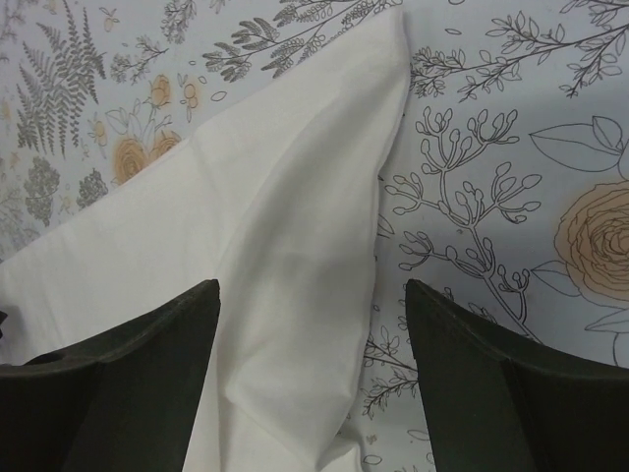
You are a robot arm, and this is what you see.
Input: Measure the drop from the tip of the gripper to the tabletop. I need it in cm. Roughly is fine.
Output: 3
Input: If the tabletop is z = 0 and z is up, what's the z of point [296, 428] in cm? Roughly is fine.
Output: 2
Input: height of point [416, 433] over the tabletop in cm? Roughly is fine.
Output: 0
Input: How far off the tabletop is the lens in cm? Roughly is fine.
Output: 15
